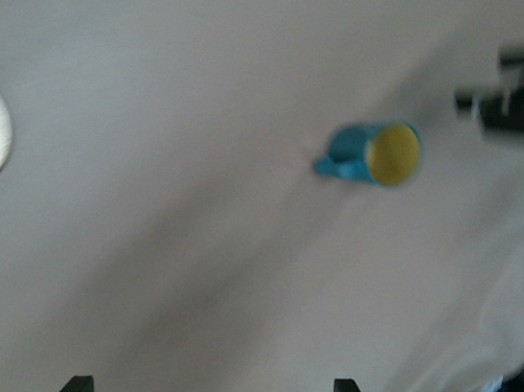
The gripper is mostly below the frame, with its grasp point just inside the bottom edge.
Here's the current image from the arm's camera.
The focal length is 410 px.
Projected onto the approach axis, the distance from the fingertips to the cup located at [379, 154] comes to 327mm.
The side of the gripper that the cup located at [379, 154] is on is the right.
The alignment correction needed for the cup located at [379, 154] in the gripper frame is 174mm to the right and 127mm up.
